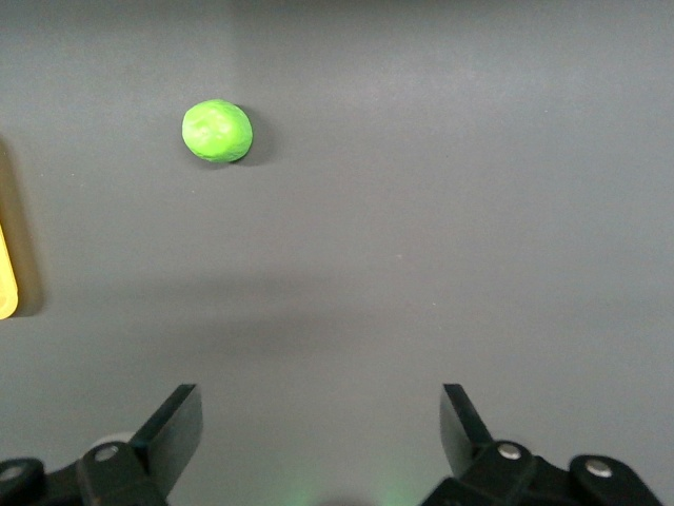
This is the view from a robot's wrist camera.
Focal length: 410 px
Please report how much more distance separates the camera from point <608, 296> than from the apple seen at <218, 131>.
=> Point <608, 296> sits deeper in the scene than the apple seen at <218, 131>, by 10.5 cm.
